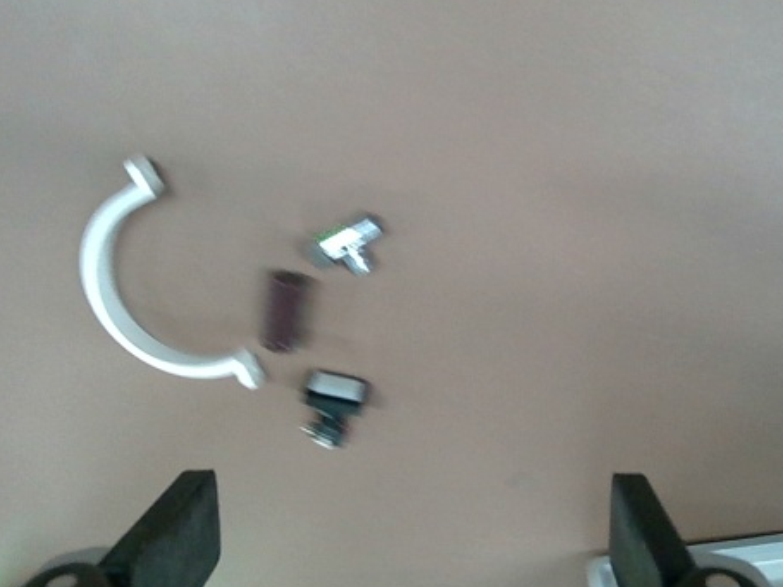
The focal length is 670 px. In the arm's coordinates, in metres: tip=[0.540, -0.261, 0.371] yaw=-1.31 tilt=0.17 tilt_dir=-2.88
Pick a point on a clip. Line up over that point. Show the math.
Clip: pixel (331, 403)
Spot straight below the gripper: (442, 216)
Offset right in the picture ≈ -0.093 m
Offset up in the picture ≈ -0.147 m
Picture right, in the arm's axes = (cos(yaw), sin(yaw)) = (cos(-1.31), sin(-1.31)) = (0.258, -0.966)
Picture up, in the arm's axes = (-sin(yaw), cos(yaw)) = (0.966, 0.258)
Move = offset right × picture right + offset up × picture up = -0.093 × (0.258, -0.966) + (-0.147) × (0.966, 0.258) = (-0.166, 0.052) m
New position = tip + move = (0.540, -0.261) + (-0.166, 0.052) = (0.374, -0.209) m
Distance to move = √((-0.166)² + 0.052²) = 0.174 m
Lined up to begin with (within 0.02 m)? 0.174 ≥ 0.02, so no
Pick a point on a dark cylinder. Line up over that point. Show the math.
Dark cylinder: pixel (286, 308)
Spot straight below the gripper: (442, 216)
Offset right in the picture ≈ -0.124 m
Offset up in the picture ≈ -0.067 m
Picture right, in the arm's axes = (cos(yaw), sin(yaw)) = (cos(-1.31), sin(-1.31)) = (0.258, -0.966)
Picture up, in the arm's axes = (-sin(yaw), cos(yaw)) = (0.966, 0.258)
Move = offset right × picture right + offset up × picture up = -0.124 × (0.258, -0.966) + (-0.067) × (0.966, 0.258) = (-0.097, 0.102) m
New position = tip + move = (0.540, -0.261) + (-0.097, 0.102) = (0.443, -0.159) m
Distance to move = √((-0.097)² + 0.102²) = 0.141 m
Lined up to begin with (within 0.02 m)? 0.141 ≥ 0.02, so no
